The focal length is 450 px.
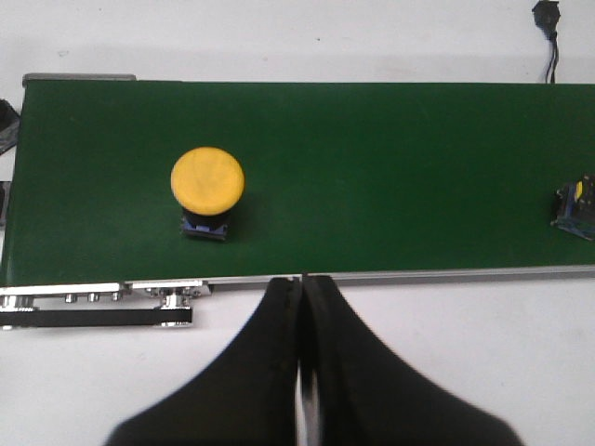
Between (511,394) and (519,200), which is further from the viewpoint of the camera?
(511,394)

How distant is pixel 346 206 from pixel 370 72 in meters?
0.175

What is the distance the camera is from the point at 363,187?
0.328m

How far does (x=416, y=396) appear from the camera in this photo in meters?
0.066

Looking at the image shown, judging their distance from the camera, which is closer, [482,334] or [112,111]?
[112,111]

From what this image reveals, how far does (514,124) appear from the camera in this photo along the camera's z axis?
1.160 feet

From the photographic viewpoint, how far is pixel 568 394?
0.368m

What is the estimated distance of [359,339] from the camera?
0.280 ft

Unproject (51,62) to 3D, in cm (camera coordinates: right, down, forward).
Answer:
(-21.8, -12.4, 40.7)

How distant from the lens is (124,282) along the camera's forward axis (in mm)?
293

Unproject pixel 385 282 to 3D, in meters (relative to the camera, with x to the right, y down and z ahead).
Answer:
(0.073, 0.067, 0.382)

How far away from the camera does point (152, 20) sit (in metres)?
0.430

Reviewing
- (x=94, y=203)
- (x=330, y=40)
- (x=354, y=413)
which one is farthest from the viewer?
(x=330, y=40)

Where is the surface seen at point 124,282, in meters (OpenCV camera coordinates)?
(-0.111, 0.051, 0.293)

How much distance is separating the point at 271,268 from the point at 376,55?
25.2 centimetres

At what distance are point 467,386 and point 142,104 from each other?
329mm

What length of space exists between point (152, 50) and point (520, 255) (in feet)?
1.158

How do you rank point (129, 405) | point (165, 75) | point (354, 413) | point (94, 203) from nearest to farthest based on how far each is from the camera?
point (354, 413) < point (94, 203) < point (129, 405) < point (165, 75)

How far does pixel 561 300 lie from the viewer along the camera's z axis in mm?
391

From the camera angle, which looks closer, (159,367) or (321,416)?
(321,416)

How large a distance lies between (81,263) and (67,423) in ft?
0.412

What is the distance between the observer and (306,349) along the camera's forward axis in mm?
106

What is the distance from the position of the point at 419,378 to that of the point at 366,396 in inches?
0.41
